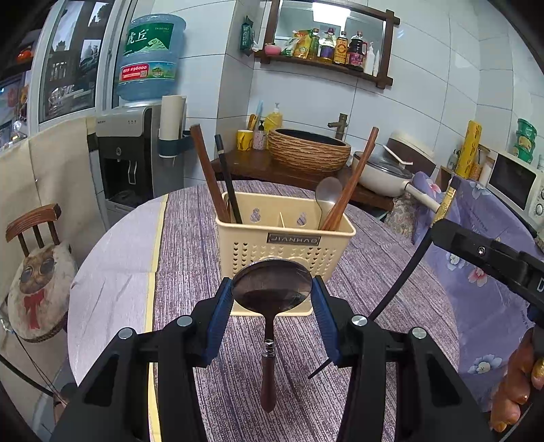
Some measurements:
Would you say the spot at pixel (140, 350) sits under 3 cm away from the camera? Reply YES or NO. NO
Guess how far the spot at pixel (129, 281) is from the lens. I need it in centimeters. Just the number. 26.7
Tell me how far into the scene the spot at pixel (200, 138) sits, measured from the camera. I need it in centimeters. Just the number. 13.7
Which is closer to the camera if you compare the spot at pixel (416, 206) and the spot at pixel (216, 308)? spot at pixel (216, 308)
